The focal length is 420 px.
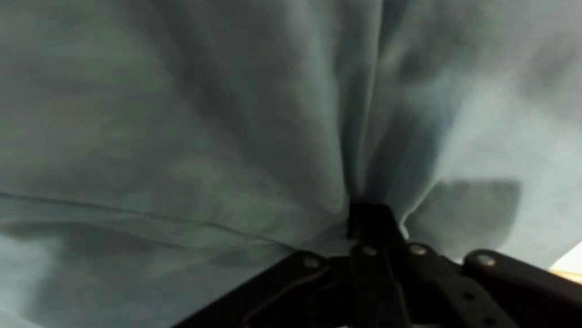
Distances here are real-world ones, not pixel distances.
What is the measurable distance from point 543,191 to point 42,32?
0.612ft

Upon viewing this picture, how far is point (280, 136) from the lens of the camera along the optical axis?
0.142 metres

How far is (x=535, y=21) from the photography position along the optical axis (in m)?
0.139

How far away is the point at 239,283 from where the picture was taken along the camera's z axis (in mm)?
162

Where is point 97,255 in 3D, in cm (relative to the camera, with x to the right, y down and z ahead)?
(-7.2, 3.4, 15.5)

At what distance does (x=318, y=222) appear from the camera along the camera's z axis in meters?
0.159

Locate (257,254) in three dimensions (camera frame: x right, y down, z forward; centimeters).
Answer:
(-1.3, 3.6, 16.3)

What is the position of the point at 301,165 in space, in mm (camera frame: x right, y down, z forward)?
(4, 1, 147)

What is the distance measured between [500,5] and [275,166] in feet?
0.296

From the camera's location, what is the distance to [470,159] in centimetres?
15.6

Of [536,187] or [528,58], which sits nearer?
[528,58]

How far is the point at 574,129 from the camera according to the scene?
0.509 ft

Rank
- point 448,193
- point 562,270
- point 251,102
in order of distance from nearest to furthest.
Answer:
point 251,102, point 448,193, point 562,270

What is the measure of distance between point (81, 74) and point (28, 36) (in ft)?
0.054

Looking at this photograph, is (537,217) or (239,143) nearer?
(239,143)

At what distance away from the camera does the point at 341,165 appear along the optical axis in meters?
0.151

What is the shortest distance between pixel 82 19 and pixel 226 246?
0.090 m

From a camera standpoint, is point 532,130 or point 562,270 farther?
point 562,270

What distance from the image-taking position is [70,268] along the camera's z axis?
152mm

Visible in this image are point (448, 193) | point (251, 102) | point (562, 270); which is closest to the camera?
point (251, 102)

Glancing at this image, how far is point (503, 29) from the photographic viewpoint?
5.42 inches

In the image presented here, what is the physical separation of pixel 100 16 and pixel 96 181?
0.178ft

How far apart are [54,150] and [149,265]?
54 millimetres
